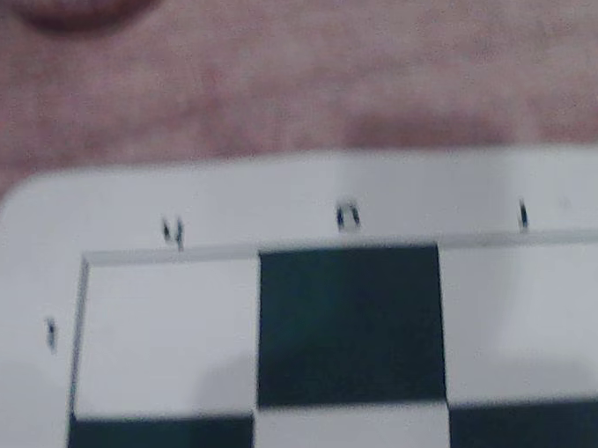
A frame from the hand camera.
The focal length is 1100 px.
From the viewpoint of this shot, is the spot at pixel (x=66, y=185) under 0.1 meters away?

no

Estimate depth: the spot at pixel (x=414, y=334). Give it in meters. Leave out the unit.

0.212

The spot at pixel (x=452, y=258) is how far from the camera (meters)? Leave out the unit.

0.220

